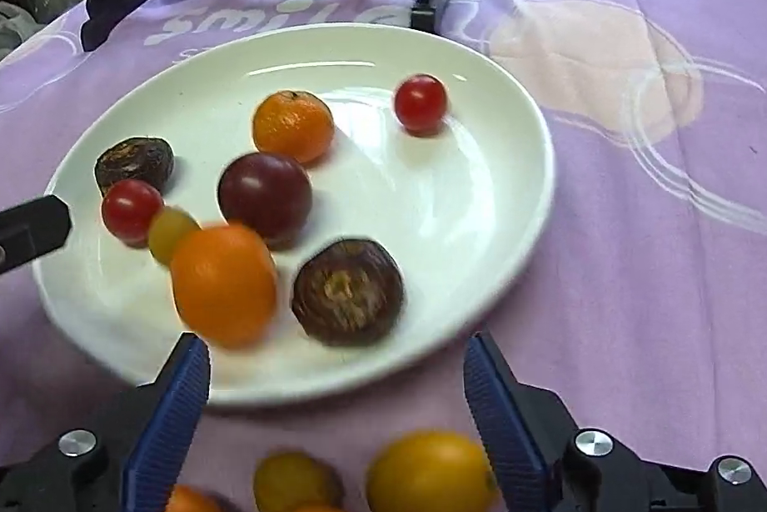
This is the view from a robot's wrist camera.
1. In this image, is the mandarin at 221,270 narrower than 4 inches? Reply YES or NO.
YES
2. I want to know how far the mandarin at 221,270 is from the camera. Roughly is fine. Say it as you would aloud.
seven inches
